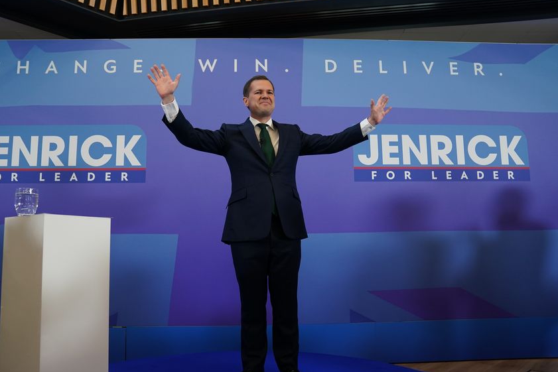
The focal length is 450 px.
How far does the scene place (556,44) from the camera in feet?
12.3

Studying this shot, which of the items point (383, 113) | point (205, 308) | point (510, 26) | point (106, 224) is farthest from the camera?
point (510, 26)

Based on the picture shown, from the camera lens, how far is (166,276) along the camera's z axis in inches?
129

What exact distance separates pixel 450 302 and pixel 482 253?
444mm

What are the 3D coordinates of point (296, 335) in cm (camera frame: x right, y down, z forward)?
(9, 75, 225)

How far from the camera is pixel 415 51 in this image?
12.1 feet

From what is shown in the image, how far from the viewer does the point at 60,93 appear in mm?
3464

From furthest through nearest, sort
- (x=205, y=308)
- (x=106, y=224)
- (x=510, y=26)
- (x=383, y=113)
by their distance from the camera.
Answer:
(x=510, y=26), (x=205, y=308), (x=383, y=113), (x=106, y=224)

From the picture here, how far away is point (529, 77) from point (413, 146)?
1.14 meters

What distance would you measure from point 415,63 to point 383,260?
1.60m

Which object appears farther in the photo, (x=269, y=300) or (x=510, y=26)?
(x=510, y=26)

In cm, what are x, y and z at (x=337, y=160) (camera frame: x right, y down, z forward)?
(45, -20, 351)

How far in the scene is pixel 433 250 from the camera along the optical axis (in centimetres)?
343

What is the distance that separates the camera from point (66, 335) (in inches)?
65.4

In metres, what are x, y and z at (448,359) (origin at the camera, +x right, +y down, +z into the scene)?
(1.25, 1.27, 3.33)

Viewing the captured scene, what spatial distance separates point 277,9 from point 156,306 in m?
2.57

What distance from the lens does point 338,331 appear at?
10.8 ft

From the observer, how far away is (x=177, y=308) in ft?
10.6

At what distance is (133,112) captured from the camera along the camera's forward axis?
3.47 meters

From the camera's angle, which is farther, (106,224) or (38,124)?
(38,124)

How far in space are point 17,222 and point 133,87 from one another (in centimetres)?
200

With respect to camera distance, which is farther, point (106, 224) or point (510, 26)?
point (510, 26)

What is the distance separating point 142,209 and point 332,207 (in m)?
1.43
